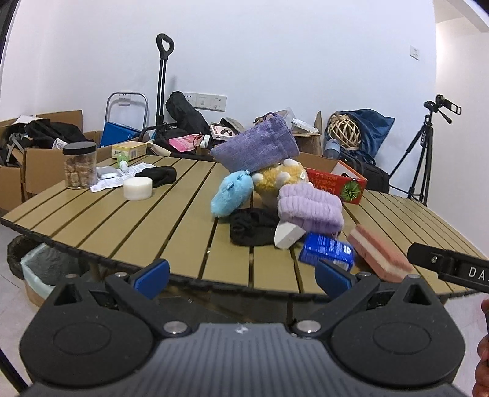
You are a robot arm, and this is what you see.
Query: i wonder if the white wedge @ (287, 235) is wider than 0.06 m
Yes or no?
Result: No
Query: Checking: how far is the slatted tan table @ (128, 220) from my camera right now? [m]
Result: 0.338 m
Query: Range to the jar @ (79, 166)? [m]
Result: 0.399 m
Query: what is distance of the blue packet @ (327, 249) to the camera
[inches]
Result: 11.5 in
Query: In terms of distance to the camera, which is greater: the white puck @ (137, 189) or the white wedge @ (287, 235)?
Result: The white puck
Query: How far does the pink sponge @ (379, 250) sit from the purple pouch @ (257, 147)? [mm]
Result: 244 mm
